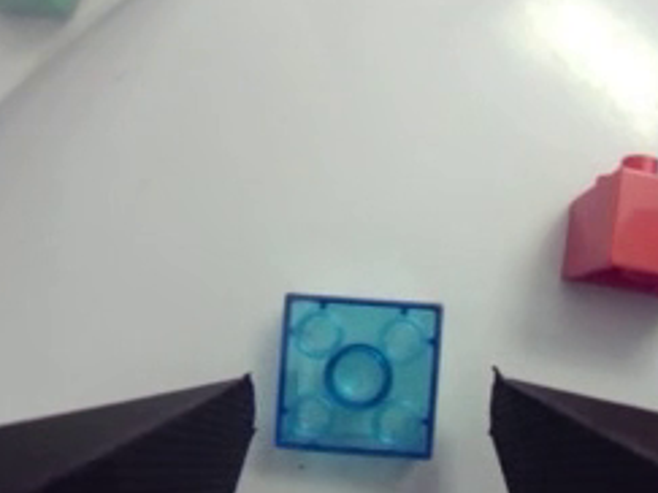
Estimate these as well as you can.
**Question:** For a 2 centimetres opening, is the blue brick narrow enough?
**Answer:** No.

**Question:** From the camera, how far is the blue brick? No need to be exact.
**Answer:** About 12 centimetres.

